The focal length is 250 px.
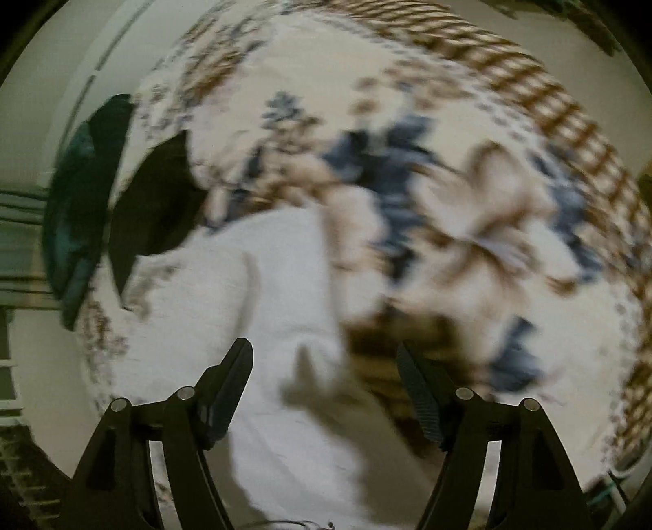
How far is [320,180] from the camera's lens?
244 millimetres

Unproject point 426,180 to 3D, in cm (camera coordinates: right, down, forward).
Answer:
(9.0, -8.6, 19.9)

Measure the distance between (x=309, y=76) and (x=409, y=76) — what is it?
139 millimetres

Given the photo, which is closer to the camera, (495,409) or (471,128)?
(495,409)

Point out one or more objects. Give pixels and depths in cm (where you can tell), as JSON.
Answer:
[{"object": "green garment", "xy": [77, 203]}, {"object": "white garment", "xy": [277, 285], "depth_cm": 25.0}, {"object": "patterned bedcover", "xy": [469, 183], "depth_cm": 18.3}, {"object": "black garment", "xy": [159, 203]}]

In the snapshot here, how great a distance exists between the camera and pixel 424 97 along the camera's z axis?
0.199 metres

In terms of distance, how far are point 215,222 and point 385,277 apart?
0.229m

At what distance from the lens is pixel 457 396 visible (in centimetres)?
6.9

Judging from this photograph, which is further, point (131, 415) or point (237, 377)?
point (237, 377)

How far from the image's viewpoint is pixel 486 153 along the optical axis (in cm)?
17.5

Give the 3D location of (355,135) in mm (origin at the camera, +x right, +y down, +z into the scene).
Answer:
(32, -147, 230)

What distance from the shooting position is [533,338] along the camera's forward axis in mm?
153

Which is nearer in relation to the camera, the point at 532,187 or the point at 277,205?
the point at 532,187

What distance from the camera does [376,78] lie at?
0.222 meters

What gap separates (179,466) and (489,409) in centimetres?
9.3

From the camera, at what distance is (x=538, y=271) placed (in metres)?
0.155

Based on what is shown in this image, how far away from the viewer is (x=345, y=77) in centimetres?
24.0

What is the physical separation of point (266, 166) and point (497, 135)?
25.9cm
